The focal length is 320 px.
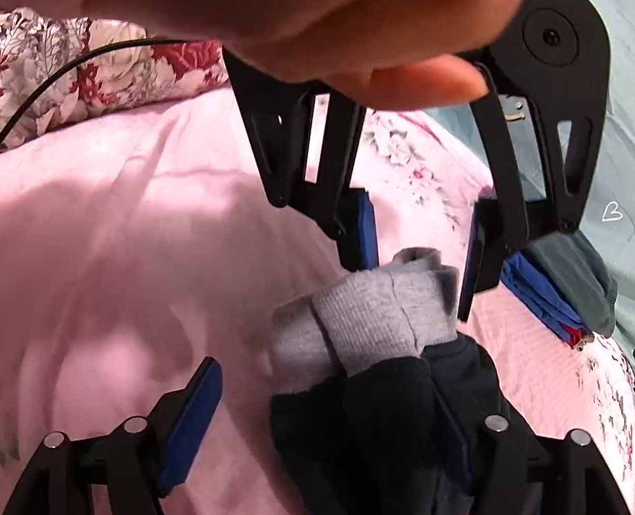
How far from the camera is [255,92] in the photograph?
10.4 centimetres

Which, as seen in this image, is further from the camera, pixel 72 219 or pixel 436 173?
pixel 436 173

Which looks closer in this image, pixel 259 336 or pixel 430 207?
pixel 259 336

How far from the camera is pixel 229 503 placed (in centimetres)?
9.1

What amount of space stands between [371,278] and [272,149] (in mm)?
69

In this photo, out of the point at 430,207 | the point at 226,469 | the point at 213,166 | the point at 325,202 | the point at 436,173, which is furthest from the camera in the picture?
the point at 436,173

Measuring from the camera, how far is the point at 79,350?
0.330 feet

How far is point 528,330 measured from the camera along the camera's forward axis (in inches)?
11.77

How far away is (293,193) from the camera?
0.467ft

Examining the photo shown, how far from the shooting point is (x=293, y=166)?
0.13 m

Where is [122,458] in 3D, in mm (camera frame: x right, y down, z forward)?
(-47, 47, 53)

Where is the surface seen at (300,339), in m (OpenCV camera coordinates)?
(-0.007, 0.033, 0.123)

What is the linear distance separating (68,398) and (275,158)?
0.13 metres

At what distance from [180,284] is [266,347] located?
0.177 ft

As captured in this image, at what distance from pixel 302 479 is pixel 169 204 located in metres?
0.17

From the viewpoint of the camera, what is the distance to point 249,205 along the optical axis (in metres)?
0.21

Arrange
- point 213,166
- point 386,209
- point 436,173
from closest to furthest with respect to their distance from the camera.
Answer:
point 213,166 < point 386,209 < point 436,173

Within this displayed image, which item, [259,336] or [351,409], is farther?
[259,336]

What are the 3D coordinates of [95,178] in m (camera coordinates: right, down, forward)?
(-0.141, -0.053, 0.160)

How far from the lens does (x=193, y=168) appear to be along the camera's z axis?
20.8cm

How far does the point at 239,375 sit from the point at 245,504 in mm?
59

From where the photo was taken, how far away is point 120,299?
0.13 metres

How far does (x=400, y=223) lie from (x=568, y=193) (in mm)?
209
